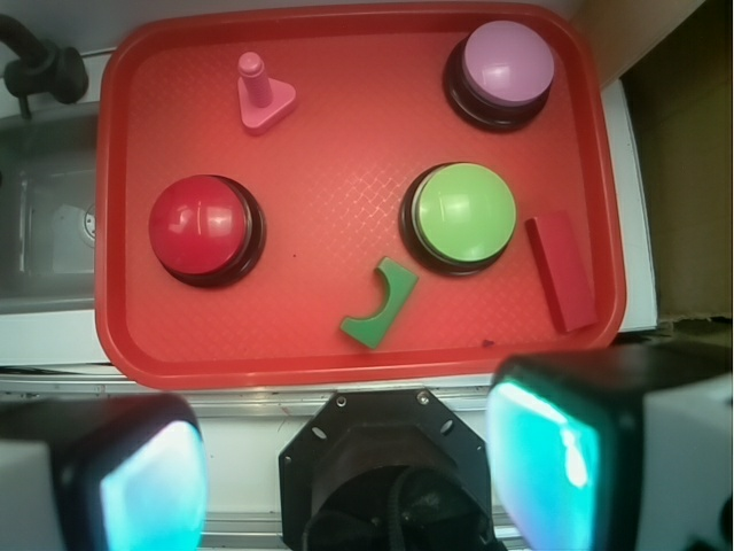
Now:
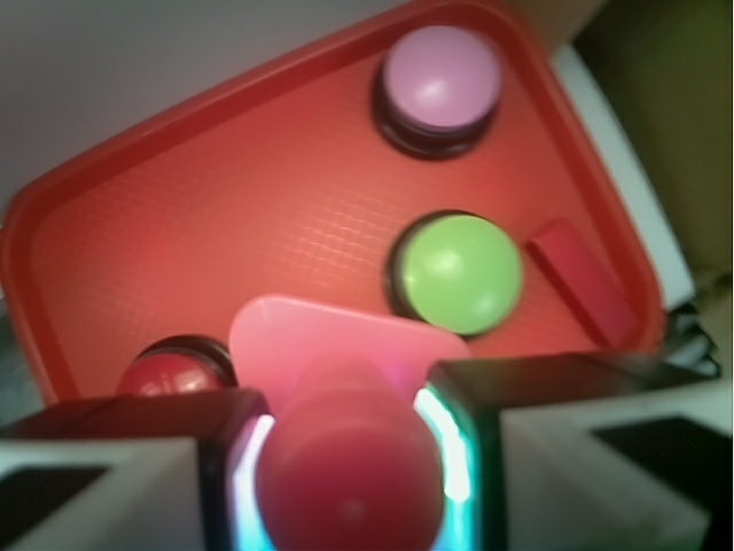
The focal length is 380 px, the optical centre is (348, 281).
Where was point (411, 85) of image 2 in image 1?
[483, 59]
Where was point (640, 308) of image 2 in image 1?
[602, 311]
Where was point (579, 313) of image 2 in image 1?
[550, 294]
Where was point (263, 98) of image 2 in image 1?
[364, 30]
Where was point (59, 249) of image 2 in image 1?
[157, 81]
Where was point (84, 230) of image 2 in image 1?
[184, 74]
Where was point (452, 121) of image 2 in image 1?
[505, 97]
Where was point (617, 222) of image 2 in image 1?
[608, 233]
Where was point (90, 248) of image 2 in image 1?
[183, 89]
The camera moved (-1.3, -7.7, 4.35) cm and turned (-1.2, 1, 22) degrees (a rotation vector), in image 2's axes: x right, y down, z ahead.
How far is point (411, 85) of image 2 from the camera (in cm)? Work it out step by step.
In image 1: (483, 59)
Lens distortion: too large to triangulate
Depth ≈ 22.8 cm
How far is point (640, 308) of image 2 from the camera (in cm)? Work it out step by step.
In image 1: (602, 311)
Lens distortion: too large to triangulate
Depth ≈ 25.0 cm
